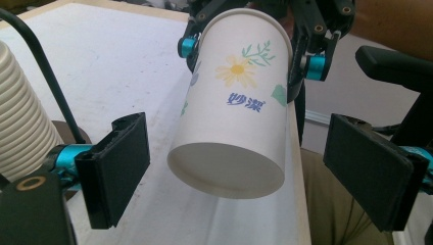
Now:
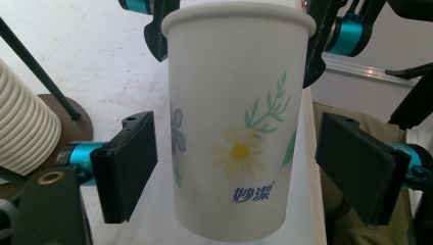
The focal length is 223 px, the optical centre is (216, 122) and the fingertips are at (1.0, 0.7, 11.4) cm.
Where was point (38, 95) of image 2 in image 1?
[52, 120]
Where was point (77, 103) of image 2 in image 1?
[83, 131]
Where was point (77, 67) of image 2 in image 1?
[86, 100]
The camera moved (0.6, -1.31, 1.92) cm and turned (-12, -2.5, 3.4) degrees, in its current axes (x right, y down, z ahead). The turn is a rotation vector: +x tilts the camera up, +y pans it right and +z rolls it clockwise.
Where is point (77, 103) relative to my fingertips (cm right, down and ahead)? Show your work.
In image 1: (83, 131)
Lens distortion: small
Without the rotation = (83, 131) rotated by (12, 2.5, -3.4) degrees = (94, 92)
Parallax in x = 94 - 77 = 17 px
Pixels from centre = 94 - 216 = -122 px
Depth = (focal length * move right - pixels from centre * move ahead) / parallax = (223 * 0.6 - (-122) * 1.92) / 17 = (133.8 - (-234.24)) / 17 = 368.04 / 17 = 21.6 cm
Right of the camera ~ -13.7 cm
Down from the camera ~ -1.8 cm
From the fingertips = (right, down, depth) - fingertips = (-13.7, -1.8, 21.6) - (1.0, 0.7, 11.4) = (-14.7, -2.5, 10.2) cm
Would closing now pinch that exact spot? no
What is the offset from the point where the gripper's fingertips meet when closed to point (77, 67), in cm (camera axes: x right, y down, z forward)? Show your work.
In image 1: (86, 100)
Lens distortion: small, but the parallax is too slight for a reliable depth
Depth by eye ~ 25.5 cm
Right of the camera ~ -16.2 cm
Down from the camera ~ -6.3 cm
From the fingertips = (right, down, depth) - fingertips = (-16.2, -6.3, 25.5) - (1.0, 0.7, 11.4) = (-17.2, -7.0, 14.1) cm
Would closing now pinch that exact spot? no
